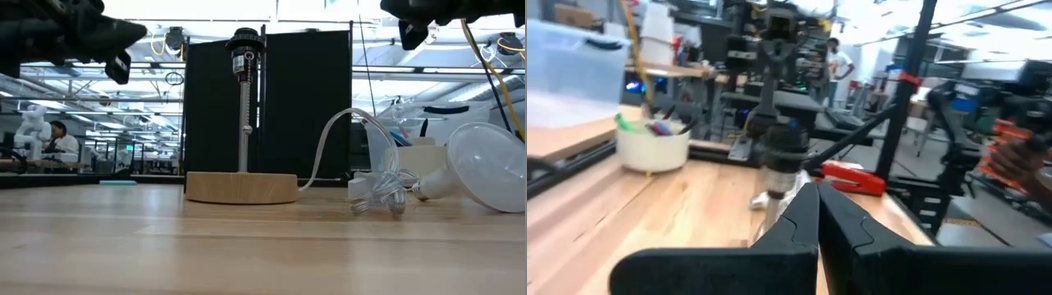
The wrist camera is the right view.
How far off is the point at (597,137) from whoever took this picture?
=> 28 inches
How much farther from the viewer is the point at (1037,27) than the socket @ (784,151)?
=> 145 inches
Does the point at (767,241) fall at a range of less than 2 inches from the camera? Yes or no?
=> no
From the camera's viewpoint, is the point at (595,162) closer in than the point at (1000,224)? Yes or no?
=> yes
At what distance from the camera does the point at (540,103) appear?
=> 27 inches
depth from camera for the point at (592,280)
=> 12 inches
